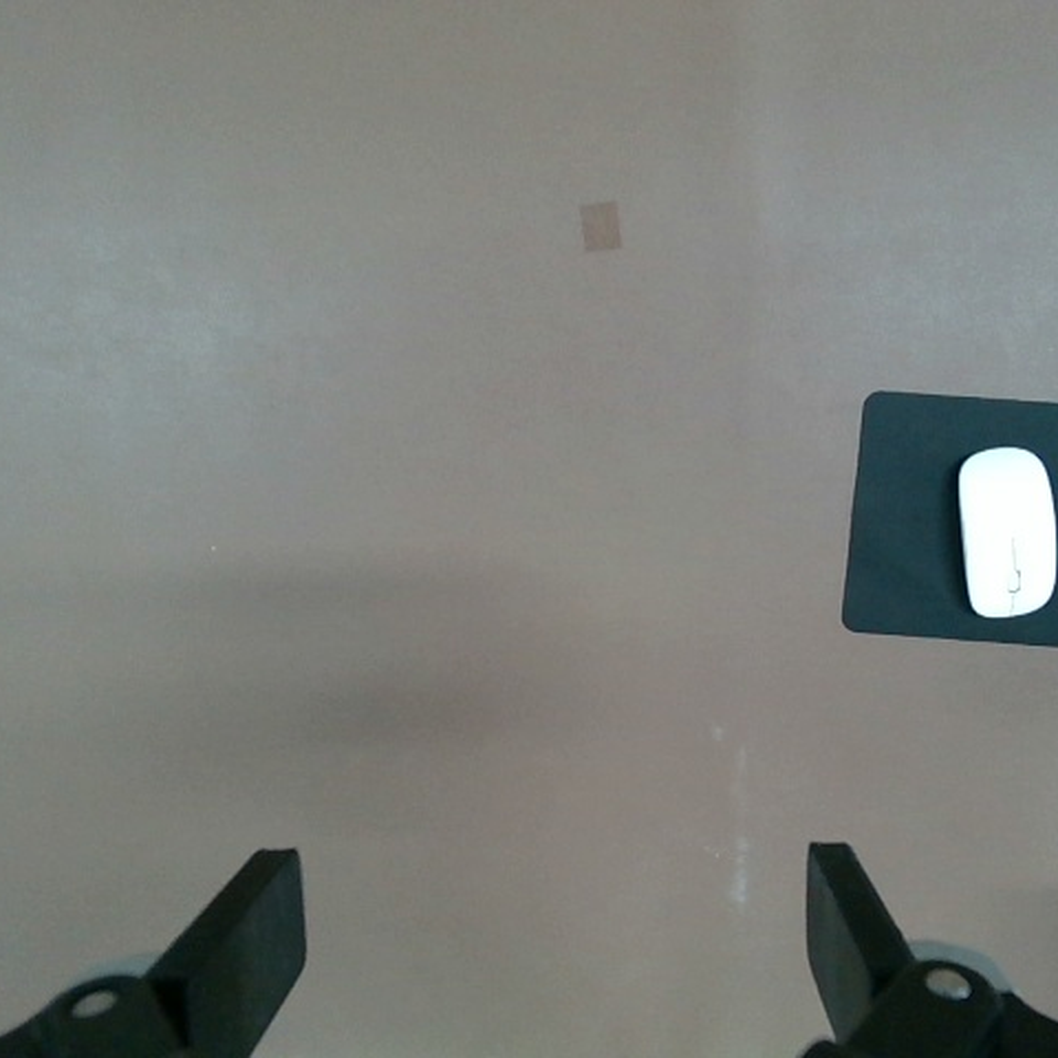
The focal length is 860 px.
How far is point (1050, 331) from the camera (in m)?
0.547
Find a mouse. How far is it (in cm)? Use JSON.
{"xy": [1006, 486], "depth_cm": 54.5}
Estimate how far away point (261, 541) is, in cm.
59.4
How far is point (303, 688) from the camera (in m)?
0.610
